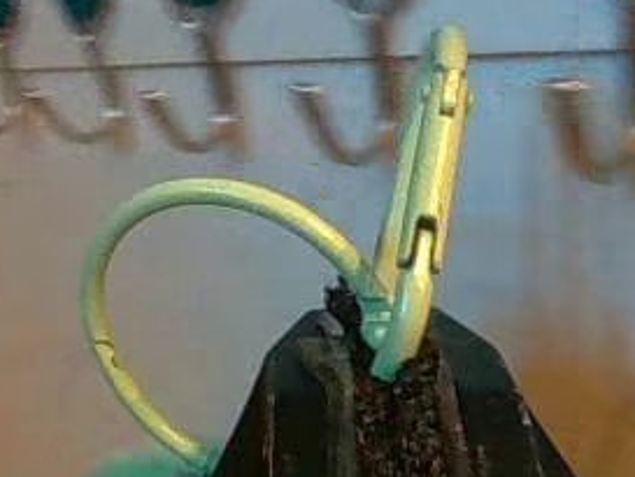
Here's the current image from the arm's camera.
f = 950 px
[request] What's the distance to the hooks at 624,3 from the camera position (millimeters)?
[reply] around 115 mm
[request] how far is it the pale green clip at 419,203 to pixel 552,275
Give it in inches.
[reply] around 2.2 in
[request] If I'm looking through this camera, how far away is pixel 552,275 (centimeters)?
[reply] around 13.6 cm
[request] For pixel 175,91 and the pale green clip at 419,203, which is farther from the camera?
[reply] pixel 175,91
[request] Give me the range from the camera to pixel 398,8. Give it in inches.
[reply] around 5.5 in
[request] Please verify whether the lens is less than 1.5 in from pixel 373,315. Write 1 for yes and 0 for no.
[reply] 0
